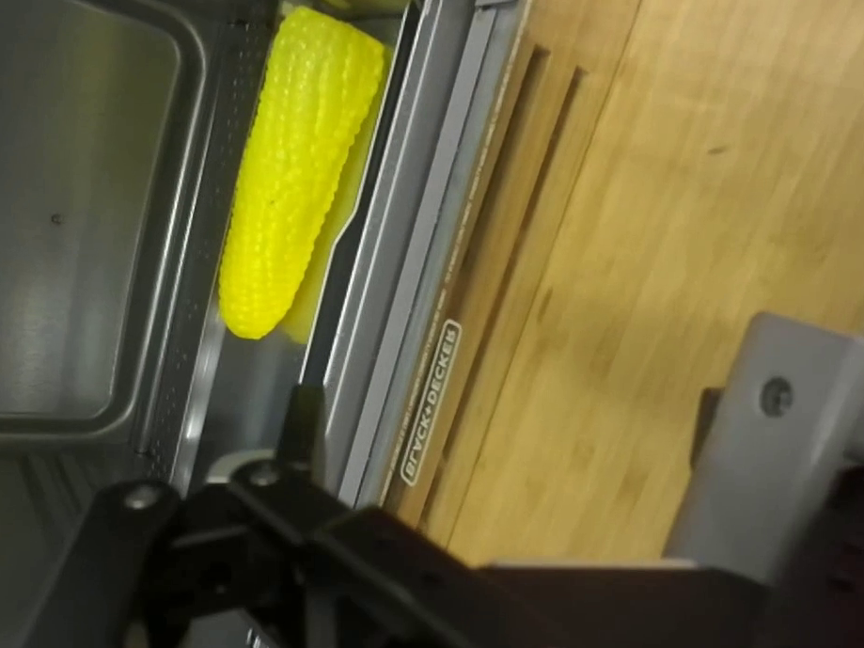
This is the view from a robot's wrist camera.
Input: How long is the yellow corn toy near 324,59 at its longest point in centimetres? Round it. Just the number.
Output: 15
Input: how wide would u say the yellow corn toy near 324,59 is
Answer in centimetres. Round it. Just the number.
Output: 5
